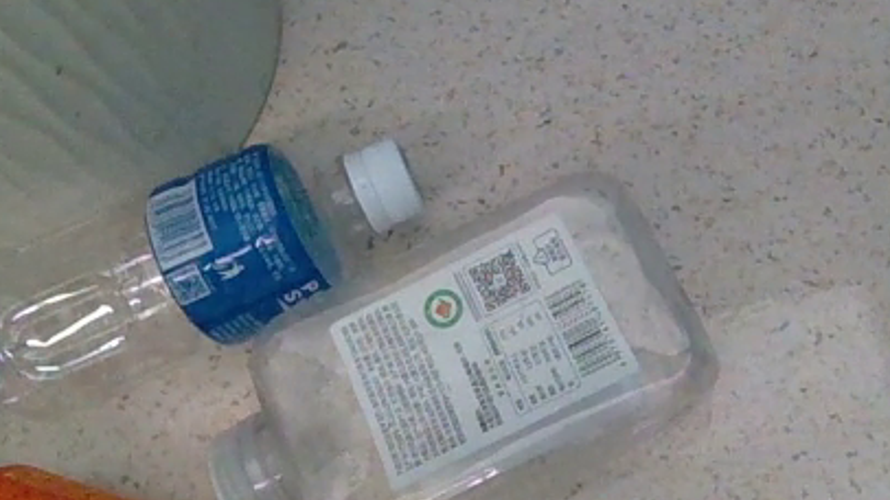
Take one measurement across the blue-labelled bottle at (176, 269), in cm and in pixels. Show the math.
Real size ≈ 5.1 cm
Edge pixels: (146, 202), (209, 339)
Size in the image = √((209 − 146)² + (339 − 202)²) = 151 px
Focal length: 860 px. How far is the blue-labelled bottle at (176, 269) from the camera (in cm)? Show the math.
Distance = focal length × real size / size in the image = 860 × 5.1 / 151 = 29.0 cm
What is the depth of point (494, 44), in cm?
37.1
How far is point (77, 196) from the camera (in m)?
0.308
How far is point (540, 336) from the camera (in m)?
0.270
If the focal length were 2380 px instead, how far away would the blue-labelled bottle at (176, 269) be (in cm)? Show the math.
Distance = focal length × real size / size in the image = 2380 × 5.1 / 151 = 80.4 cm
